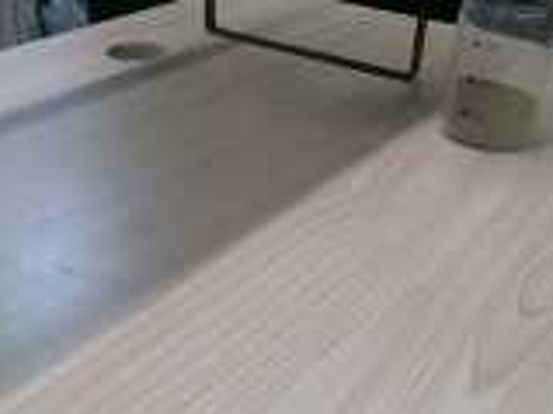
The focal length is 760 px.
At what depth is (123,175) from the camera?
489mm

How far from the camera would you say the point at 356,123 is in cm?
57.4

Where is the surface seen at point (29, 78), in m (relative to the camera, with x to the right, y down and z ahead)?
(-0.214, -0.111, 0.648)

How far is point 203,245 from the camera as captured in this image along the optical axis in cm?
41.7

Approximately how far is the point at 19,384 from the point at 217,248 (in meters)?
0.138

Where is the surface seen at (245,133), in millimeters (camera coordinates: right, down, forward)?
(-24, -52, 551)

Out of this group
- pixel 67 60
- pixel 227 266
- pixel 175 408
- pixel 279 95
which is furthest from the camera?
pixel 67 60

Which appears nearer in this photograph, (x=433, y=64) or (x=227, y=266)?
(x=227, y=266)

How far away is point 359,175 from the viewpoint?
499 mm

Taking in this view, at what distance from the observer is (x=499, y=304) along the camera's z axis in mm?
376

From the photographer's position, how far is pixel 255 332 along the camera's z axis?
1.144 feet

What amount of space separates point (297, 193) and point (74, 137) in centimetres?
17.5

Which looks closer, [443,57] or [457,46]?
[457,46]

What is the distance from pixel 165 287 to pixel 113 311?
1.24 inches

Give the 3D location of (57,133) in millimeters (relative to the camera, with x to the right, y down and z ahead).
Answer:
(-159, -52, 542)

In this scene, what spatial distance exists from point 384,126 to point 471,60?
0.263 ft

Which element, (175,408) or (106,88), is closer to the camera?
(175,408)

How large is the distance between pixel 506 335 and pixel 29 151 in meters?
0.336

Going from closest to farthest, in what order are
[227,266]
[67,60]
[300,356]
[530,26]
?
[300,356] < [227,266] < [530,26] < [67,60]

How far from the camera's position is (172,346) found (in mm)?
338

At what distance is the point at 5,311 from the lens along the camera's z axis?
1.168ft

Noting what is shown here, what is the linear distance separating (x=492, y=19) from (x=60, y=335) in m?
0.339

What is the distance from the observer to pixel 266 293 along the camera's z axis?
1.233ft
